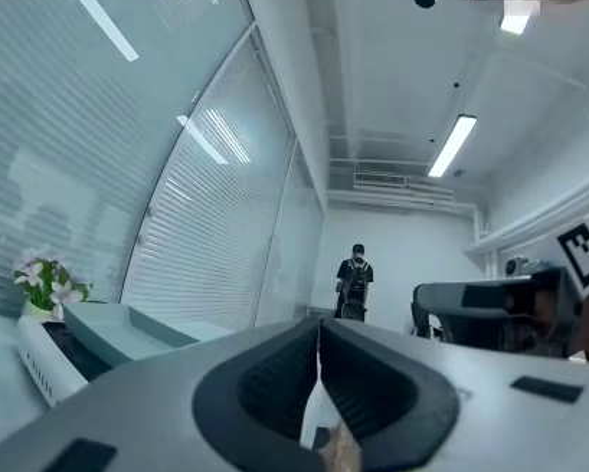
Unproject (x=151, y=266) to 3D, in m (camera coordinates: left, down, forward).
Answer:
(0.507, 0.118, 0.719)

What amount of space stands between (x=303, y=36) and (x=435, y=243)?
3.750 metres

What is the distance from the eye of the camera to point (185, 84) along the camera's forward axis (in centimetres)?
67.9

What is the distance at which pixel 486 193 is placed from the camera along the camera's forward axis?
3135 mm

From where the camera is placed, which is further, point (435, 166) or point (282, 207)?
point (435, 166)

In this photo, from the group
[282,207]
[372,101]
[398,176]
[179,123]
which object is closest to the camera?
[179,123]

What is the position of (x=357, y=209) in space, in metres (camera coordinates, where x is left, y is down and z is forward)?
(-1.185, -0.491, 3.929)

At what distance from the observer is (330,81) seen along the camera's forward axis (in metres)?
2.368

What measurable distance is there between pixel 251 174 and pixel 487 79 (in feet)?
8.481

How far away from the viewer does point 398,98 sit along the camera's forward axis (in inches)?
90.09

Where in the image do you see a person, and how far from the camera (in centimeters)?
(356, 279), 290.1 centimeters

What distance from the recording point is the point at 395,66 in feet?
6.174

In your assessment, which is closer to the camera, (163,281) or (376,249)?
(163,281)

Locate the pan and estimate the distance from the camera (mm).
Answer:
[131, 328], 389 mm

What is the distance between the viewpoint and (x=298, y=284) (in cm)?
273.5

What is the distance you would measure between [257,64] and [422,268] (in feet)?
12.315

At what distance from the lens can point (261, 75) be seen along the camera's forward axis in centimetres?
118.7

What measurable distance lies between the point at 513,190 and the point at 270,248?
3.796 m

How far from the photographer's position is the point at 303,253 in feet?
9.077
